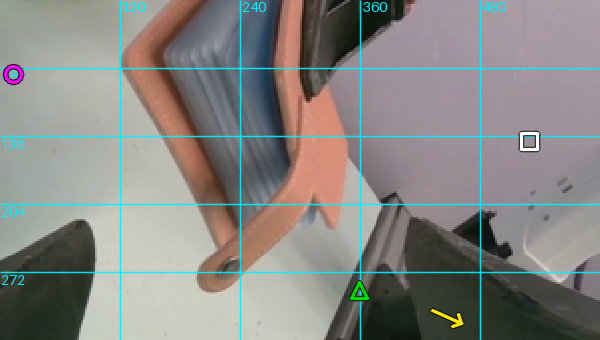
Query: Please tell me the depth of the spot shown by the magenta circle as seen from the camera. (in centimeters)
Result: 31.2 cm
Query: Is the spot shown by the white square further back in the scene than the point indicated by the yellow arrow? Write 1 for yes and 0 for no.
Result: 1
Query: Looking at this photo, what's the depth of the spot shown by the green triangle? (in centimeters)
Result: 53.2 cm
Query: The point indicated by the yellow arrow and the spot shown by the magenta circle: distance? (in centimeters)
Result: 30.3 cm
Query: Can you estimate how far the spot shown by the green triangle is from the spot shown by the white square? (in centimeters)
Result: 35.7 cm
